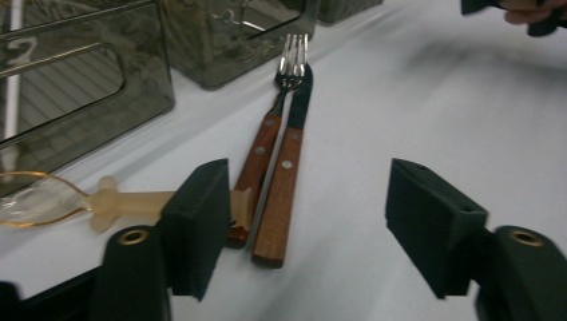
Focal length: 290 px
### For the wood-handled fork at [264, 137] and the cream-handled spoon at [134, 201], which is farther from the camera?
the wood-handled fork

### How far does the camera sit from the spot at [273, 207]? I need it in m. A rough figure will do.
0.16 meters

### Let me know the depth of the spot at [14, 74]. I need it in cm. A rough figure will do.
13 centimeters

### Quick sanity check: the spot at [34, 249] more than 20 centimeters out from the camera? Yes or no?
no

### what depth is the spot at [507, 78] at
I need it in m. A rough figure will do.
0.31 meters

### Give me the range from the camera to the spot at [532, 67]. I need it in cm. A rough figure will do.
34 centimeters

